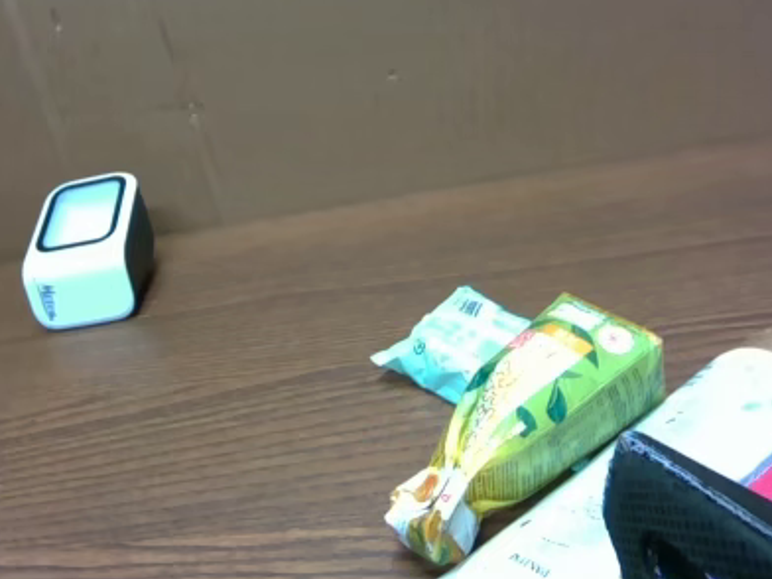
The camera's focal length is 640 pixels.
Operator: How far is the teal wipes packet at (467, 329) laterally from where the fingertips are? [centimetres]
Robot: Right 10.1 cm.
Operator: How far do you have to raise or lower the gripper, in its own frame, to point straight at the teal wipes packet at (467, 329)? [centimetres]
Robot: Down 13.8 cm.
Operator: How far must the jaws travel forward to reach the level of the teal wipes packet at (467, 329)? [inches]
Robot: 9.8 in.
